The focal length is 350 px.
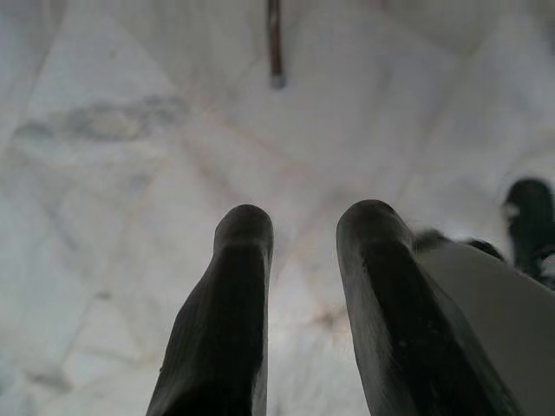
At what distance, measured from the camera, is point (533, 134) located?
52.8 centimetres

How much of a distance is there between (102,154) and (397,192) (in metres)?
0.54

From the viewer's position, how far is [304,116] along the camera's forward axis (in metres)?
0.58

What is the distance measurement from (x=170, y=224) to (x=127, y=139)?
6.93 inches

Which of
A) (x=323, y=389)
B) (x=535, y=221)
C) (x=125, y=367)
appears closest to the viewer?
(x=535, y=221)

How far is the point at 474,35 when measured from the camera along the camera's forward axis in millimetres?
527

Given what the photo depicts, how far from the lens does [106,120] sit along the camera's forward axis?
655 millimetres

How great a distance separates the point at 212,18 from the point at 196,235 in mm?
379

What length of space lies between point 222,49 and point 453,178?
439mm

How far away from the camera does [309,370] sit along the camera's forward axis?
2.080ft

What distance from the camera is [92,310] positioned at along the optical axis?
2.314 ft

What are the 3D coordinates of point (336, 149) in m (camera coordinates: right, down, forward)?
(0.092, -0.096, 0.581)

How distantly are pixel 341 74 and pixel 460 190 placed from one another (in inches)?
10.47

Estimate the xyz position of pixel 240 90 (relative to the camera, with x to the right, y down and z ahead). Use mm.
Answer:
(-68, -200, 600)

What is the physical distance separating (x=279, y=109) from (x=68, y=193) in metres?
0.45

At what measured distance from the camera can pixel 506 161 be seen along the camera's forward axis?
0.54 metres

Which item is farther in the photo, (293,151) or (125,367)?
(125,367)

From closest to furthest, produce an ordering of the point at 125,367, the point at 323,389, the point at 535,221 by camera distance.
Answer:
1. the point at 535,221
2. the point at 323,389
3. the point at 125,367

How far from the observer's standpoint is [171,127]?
63.1cm

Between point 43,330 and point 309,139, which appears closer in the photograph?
point 309,139

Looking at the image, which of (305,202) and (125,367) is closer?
(305,202)

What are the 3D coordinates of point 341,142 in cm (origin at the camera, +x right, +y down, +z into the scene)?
(10.0, -10.7, 57.9)

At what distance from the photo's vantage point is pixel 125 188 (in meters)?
0.66
